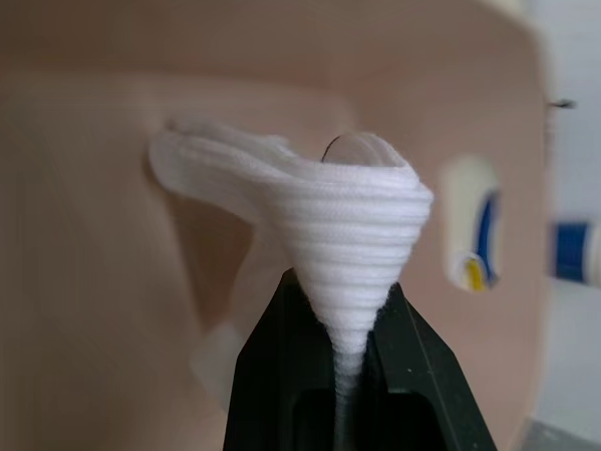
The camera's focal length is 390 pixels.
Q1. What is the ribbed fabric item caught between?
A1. The black gripper jaws

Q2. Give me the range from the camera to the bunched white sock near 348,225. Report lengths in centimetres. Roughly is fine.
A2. 6 centimeters.

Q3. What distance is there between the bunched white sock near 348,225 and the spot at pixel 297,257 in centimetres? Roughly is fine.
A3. 1 centimeter.

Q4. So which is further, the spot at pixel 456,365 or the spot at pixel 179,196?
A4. The spot at pixel 179,196.

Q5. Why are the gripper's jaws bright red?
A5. They aren't red; the gripper's jaws are black.

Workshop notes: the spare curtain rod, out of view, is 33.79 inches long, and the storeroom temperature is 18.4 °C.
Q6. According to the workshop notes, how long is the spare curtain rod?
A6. The spare curtain rod is 33.79 inches long.

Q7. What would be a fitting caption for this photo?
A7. A black gripper pinches a ribbed white sock above a beige bin.

